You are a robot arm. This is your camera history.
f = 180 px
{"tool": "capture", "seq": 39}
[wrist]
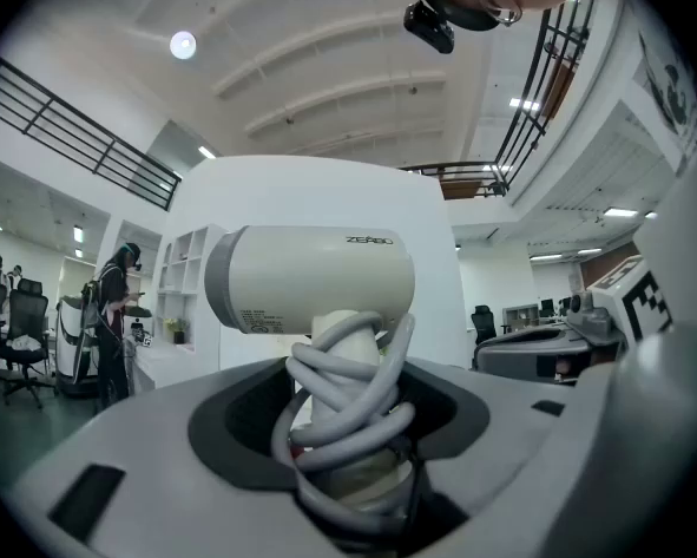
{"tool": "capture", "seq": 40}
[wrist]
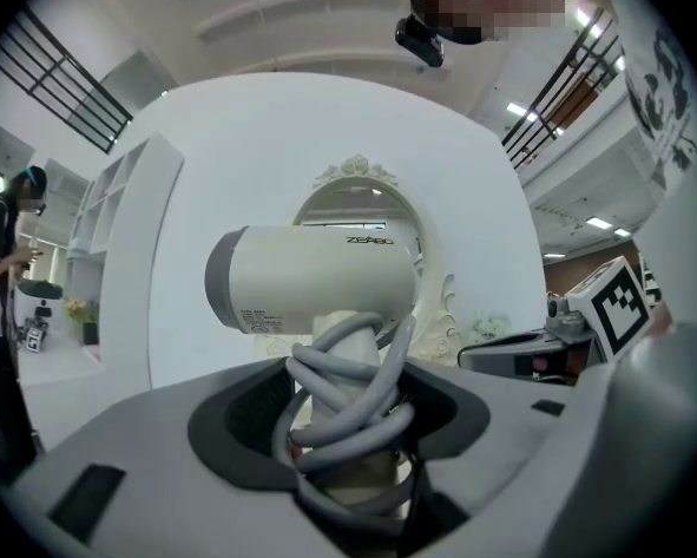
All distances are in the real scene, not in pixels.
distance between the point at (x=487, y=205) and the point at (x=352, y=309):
0.8 m.
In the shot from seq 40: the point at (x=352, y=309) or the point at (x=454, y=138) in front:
The point at (x=352, y=309).
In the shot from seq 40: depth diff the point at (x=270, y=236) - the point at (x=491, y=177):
-0.5 m.
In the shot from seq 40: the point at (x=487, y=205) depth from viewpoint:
0.6 m.
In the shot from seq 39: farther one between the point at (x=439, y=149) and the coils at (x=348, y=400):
The point at (x=439, y=149).
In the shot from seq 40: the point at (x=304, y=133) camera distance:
0.7 m.
